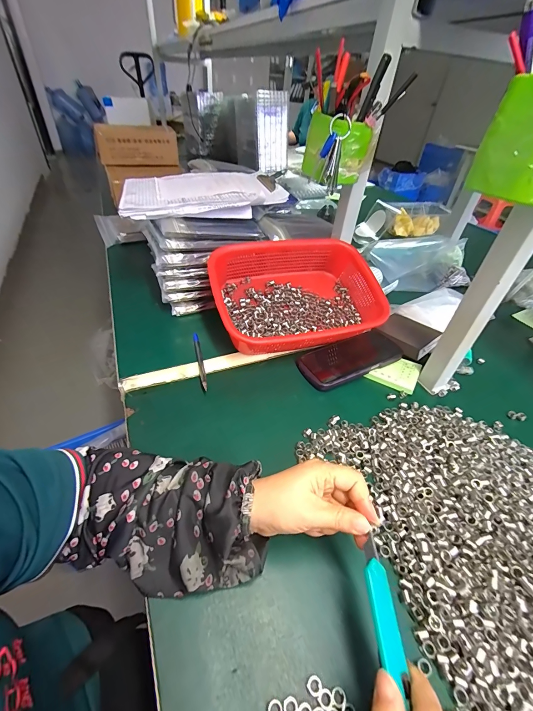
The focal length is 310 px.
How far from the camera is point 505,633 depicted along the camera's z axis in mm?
255

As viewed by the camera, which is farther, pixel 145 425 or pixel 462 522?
pixel 145 425

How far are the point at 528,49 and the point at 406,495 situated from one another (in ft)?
1.340

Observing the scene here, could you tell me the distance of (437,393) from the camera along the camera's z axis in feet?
1.578

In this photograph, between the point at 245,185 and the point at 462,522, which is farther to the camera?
the point at 245,185

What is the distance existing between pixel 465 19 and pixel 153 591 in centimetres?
81.2

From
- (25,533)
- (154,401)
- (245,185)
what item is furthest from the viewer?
(245,185)

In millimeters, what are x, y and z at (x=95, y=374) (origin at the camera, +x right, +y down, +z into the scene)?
(-867, 98, 1561)

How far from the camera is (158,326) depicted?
1.990 feet

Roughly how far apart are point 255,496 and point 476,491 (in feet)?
0.836

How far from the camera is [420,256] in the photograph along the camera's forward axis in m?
0.757

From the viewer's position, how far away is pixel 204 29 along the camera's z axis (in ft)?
3.784

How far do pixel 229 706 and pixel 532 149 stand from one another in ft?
1.574

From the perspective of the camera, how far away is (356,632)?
26.0 cm

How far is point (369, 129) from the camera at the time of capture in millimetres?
455

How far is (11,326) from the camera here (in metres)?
1.747

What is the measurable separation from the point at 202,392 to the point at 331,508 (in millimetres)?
245

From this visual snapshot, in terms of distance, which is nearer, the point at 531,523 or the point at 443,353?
the point at 531,523

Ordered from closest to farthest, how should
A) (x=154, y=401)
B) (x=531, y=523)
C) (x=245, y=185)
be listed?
(x=531, y=523) → (x=154, y=401) → (x=245, y=185)

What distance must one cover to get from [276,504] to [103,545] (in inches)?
6.07

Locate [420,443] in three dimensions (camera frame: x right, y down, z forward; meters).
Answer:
(0.195, 0.111, 0.389)

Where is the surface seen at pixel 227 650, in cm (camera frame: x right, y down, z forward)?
(-3.1, 23.8, 24.9)

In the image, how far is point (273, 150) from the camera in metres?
1.601
